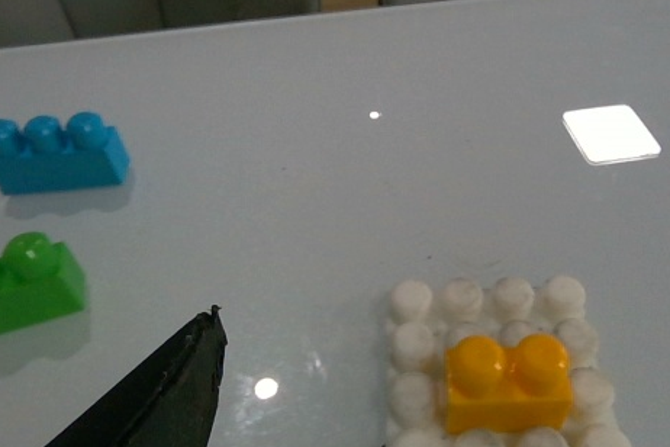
offset fingertips→the yellow block at x=508, y=383, gripper frame, all three axes
In m, please. Use signs: + is right and down and forward.
(+0.050, +0.164, +0.123)
What's the range from the camera to the blue three-stud brick at x=50, y=154 (m)?
0.445
From the fingertips, how far forward (along the gripper axis) is the green two-stud brick at x=15, y=285 (m)?
0.198
Could you tell me how far to the left or right the blue three-stud brick at x=50, y=154 is from the fingers (m)? Count right as positive.
-0.273
